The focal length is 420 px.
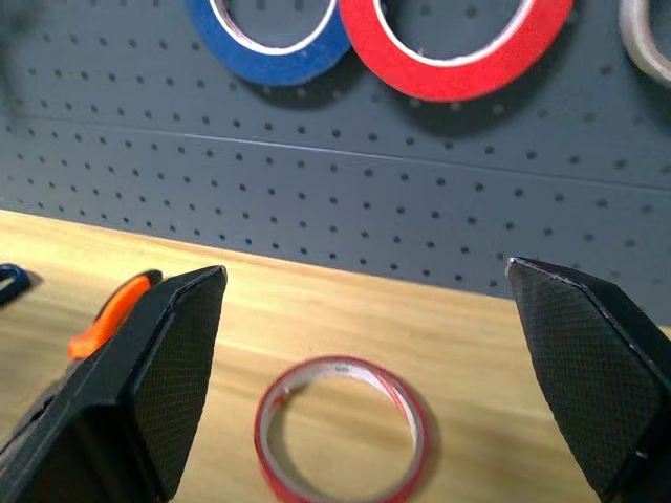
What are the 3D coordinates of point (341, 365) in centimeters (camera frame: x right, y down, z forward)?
(0.8, 6.9, 25.0)

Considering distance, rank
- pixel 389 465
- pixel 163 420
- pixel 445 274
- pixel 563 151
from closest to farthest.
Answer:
pixel 163 420, pixel 389 465, pixel 563 151, pixel 445 274

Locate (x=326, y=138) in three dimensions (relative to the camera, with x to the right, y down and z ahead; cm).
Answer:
(-0.2, -7.6, 28.2)

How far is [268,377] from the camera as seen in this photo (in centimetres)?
25.3

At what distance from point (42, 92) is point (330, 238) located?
258 millimetres

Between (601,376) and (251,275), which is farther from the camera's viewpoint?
(251,275)

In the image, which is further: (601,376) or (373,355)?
(373,355)

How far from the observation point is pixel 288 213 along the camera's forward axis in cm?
32.4

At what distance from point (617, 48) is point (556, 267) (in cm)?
19.1

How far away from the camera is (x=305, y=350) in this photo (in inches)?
10.65

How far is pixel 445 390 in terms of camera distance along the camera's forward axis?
0.800 ft

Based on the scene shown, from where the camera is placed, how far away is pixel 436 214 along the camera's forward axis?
0.294 meters

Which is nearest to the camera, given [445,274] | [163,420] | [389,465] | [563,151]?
[163,420]

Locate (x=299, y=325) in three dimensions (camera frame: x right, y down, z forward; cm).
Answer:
(-2.1, 5.2, 29.0)

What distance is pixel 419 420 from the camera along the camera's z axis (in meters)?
0.220

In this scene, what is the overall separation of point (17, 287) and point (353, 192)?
267 millimetres

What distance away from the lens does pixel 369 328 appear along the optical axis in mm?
286

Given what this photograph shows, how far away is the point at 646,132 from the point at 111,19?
341 mm

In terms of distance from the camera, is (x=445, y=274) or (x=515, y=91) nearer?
(x=515, y=91)

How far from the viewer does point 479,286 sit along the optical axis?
1.018 feet

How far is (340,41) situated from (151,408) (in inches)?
8.83

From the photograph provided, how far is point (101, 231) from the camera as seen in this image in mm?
396

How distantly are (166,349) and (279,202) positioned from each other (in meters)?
0.258
